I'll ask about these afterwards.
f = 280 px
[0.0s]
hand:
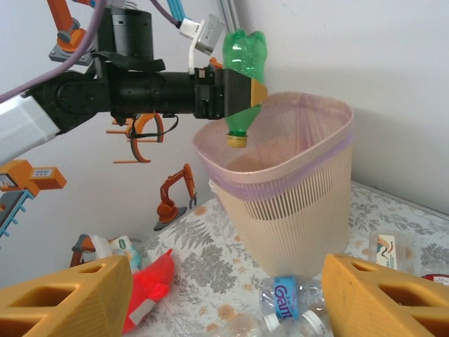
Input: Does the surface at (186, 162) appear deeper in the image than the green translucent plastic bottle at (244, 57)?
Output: Yes
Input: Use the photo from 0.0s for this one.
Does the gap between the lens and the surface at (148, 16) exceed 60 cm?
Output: No
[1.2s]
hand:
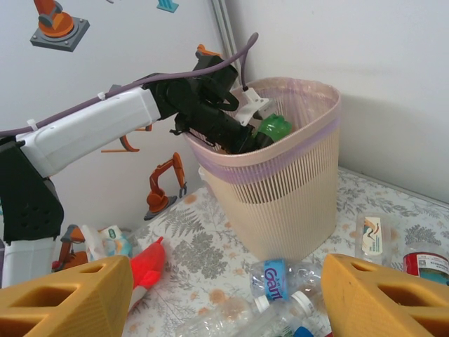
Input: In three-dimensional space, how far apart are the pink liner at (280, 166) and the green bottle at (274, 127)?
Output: Approx. 15.5 cm
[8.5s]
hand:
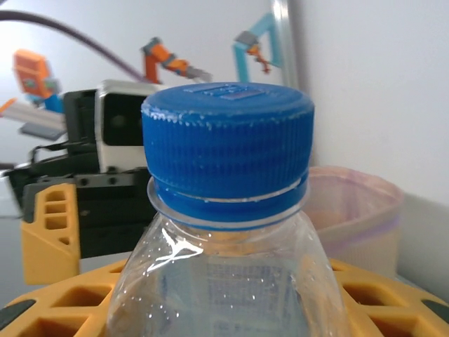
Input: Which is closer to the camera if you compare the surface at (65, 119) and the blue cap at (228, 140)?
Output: The blue cap at (228, 140)
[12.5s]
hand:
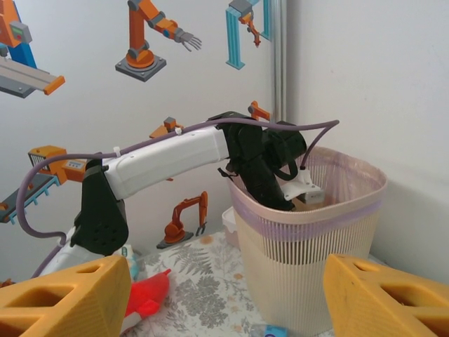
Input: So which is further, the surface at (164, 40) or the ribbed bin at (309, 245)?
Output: The surface at (164, 40)
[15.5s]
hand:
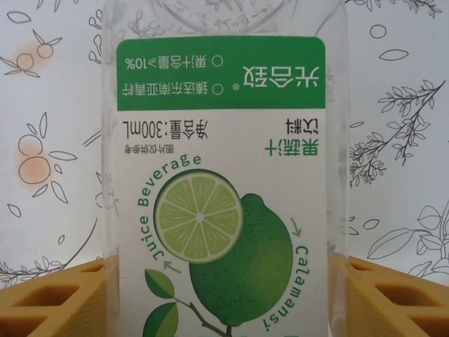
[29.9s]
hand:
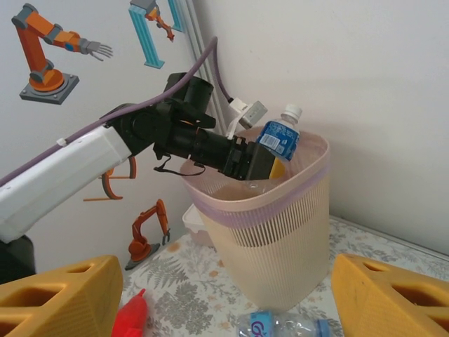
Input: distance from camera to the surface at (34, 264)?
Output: Approx. 34.4 cm
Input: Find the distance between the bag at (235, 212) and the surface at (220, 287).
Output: Approx. 31.4 cm
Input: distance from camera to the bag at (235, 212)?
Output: Approx. 41.1 cm
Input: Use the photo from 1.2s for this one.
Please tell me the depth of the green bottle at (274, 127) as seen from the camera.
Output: Approx. 53.4 cm
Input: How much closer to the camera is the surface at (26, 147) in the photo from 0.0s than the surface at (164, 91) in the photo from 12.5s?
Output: 42.0 cm
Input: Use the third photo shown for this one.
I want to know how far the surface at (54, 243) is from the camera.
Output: Approx. 13.6 cm
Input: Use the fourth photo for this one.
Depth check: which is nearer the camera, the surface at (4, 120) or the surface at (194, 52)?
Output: The surface at (4, 120)
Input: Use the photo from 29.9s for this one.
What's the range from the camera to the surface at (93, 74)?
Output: Approx. 66.6 cm
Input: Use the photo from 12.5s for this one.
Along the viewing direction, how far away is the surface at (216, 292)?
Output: Approx. 64.3 cm
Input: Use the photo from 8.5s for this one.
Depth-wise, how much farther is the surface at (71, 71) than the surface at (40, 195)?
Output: Approx. 49.7 cm
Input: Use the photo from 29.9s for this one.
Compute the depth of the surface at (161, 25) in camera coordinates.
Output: Approx. 74.6 cm
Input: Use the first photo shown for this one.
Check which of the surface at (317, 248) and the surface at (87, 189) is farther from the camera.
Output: The surface at (87, 189)
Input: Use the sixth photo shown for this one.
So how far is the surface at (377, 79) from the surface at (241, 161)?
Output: Approx. 34.7 cm
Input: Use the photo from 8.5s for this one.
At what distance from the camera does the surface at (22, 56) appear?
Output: Approx. 61.8 cm
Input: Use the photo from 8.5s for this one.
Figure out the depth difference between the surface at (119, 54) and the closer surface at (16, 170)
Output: Approx. 41.0 cm
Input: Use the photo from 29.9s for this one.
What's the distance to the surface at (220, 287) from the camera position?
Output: Approx. 64.1 cm
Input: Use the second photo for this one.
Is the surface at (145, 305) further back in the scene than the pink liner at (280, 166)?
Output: Yes
